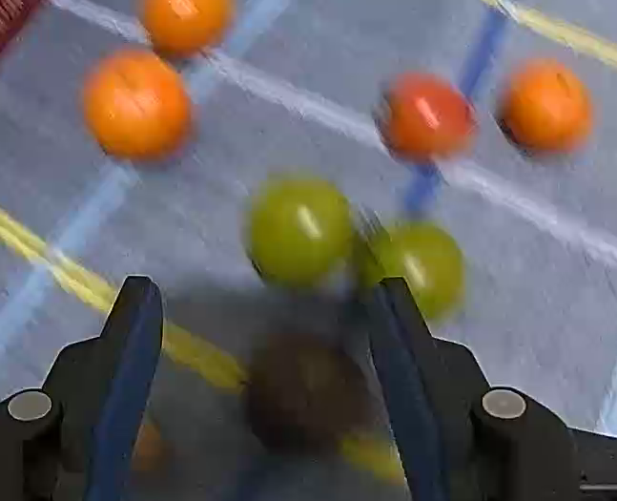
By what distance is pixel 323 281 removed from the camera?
0.184 metres

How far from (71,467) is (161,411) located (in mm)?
114

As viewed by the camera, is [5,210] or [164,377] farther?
[5,210]

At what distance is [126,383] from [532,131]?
0.185m

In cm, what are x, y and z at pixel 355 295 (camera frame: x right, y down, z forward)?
(1.6, 1.6, 20.2)

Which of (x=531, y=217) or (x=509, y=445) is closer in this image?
(x=509, y=445)

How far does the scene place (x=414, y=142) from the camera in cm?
21.1

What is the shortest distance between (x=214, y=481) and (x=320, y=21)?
200mm

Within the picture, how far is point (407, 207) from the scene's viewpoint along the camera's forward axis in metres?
0.218

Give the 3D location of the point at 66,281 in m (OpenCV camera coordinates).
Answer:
(-0.086, 0.013, 0.198)

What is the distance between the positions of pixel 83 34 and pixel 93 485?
234 mm

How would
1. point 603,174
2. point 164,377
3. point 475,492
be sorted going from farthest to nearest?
point 603,174 → point 164,377 → point 475,492

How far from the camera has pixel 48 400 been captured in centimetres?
7.8

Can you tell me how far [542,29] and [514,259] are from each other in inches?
5.10

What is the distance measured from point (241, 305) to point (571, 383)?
120 mm

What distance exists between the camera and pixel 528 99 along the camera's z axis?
0.214 m

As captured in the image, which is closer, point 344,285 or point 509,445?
point 509,445

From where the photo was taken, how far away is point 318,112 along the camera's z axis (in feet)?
0.767

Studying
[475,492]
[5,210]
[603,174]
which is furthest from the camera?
[603,174]

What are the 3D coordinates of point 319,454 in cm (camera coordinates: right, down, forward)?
(0.4, 6.5, 17.9)

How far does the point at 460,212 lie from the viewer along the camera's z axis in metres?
0.218

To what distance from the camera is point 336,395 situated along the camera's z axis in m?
0.164

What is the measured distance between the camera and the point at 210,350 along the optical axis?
0.192 meters
